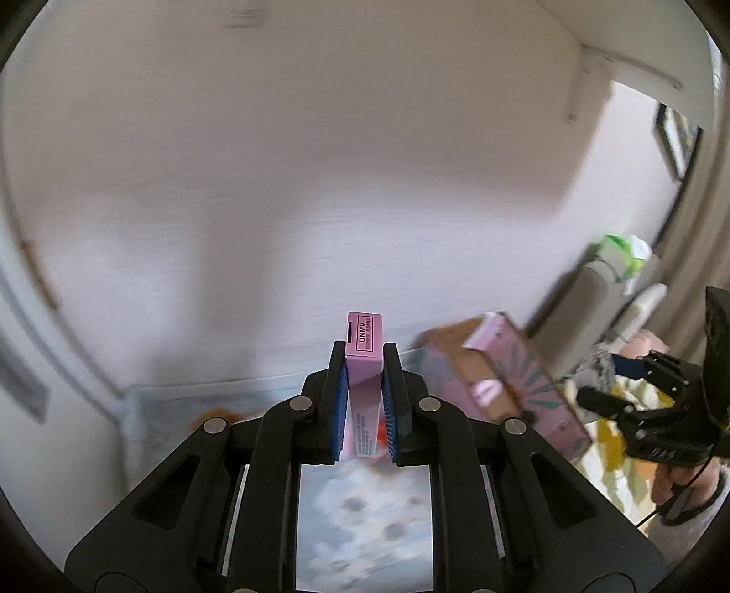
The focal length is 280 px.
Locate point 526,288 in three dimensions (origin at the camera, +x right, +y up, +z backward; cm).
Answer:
(32.3, 0.9, -48.7)

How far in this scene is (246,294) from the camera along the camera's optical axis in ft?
0.96

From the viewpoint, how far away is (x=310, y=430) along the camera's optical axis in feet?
0.24

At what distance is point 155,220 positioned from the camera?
0.20 metres

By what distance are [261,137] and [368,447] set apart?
235mm

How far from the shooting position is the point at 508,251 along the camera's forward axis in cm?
39.1

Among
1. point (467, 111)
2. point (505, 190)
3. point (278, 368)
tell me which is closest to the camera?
point (467, 111)

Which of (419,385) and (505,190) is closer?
(419,385)

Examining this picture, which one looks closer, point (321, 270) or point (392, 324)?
point (321, 270)

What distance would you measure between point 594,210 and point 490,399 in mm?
443

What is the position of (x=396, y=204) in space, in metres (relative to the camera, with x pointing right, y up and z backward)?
(0.035, 0.092, -0.280)

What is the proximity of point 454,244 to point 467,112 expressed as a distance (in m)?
0.17

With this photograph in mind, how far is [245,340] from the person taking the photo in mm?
340

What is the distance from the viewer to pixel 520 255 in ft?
1.34

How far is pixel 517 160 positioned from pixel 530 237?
15.1cm

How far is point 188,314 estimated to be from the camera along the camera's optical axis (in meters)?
0.28

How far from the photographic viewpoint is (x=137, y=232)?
20.1cm
